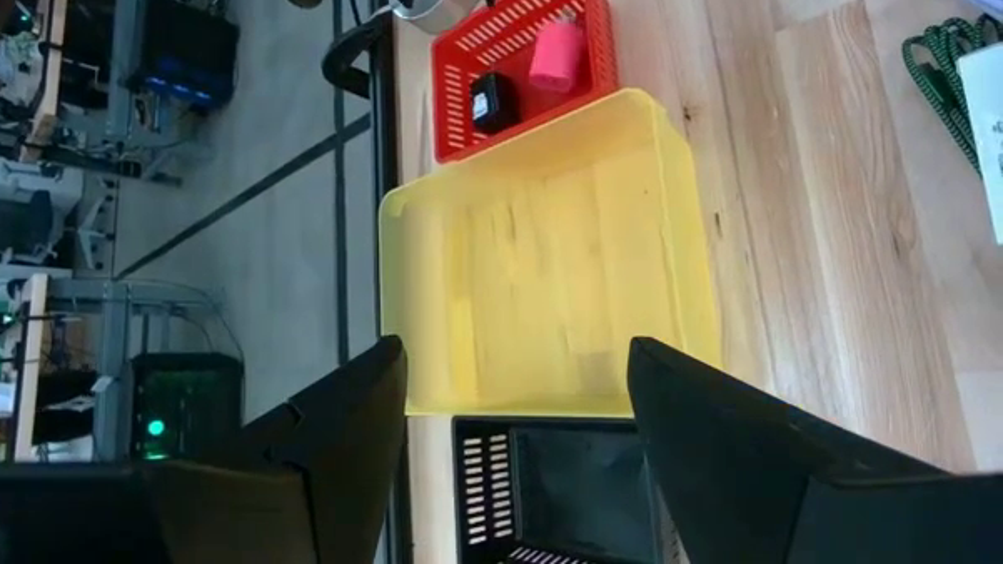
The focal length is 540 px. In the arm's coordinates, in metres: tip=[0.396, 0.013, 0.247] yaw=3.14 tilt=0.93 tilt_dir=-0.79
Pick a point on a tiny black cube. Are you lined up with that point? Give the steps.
Tiny black cube: pixel (496, 114)
Spot straight below the gripper: (819, 389)
Gap right in the picture ~ -0.185 m
Gap up in the picture ~ 0.221 m
Picture right, in the arm's axes = (cos(yaw), sin(yaw)) = (cos(3.14), sin(3.14)) = (-1.000, 0.002)
Picture up, in the arm's axes = (-sin(yaw), cos(yaw)) = (-0.002, -1.000)
Move = gap right * picture right + gap up * picture up = -0.185 * (-1.000, 0.002) + 0.221 * (-0.002, -1.000) = (0.185, -0.221) m
Goal = tip + move = (0.396, 0.013) + (0.185, -0.221) = (0.581, -0.208) m
Distance to move = sqrt(0.185**2 + (-0.221)**2) = 0.288 m
Lined up (within 0.02 m)? 0.288 >= 0.02, so no
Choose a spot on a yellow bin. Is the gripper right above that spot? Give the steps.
Yellow bin: pixel (544, 264)
Spot straight below the gripper: (819, 389)
Gap right in the picture ~ -0.173 m
Gap up in the picture ~ 0.102 m
Picture right, in the arm's axes = (cos(yaw), sin(yaw)) = (cos(3.14), sin(3.14)) = (-1.000, 0.002)
Picture up, in the arm's axes = (-sin(yaw), cos(yaw)) = (-0.002, -1.000)
Move = gap right * picture right + gap up * picture up = -0.173 * (-1.000, 0.002) + 0.102 * (-0.002, -1.000) = (0.173, -0.102) m
Goal = tip + move = (0.396, 0.013) + (0.173, -0.102) = (0.569, -0.089) m
Distance to move = sqrt(0.173**2 + (-0.102)**2) = 0.201 m
Lined up (within 0.02 m)? 0.201 >= 0.02, so no
